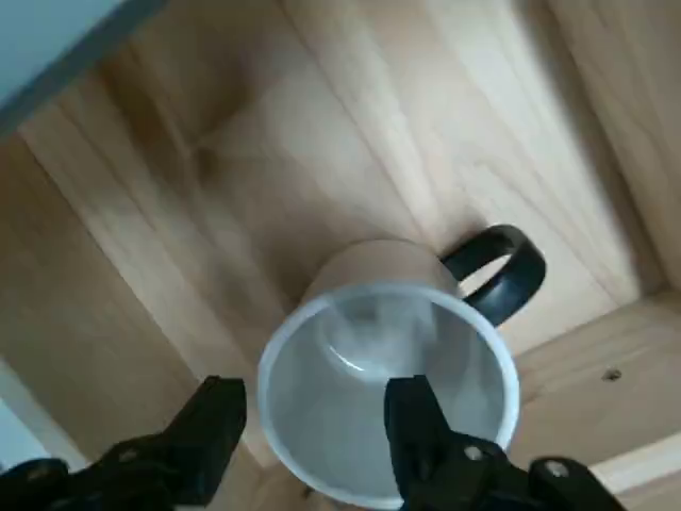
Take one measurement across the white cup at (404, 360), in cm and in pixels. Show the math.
Real size: about 8.6 cm
Edges: (273, 336), (518, 381)
Size in the image = sqrt((518 - 273)^2 + (381 - 336)^2) = 249 px
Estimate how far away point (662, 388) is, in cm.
16.5
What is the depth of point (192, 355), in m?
0.250
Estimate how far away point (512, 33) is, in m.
0.188
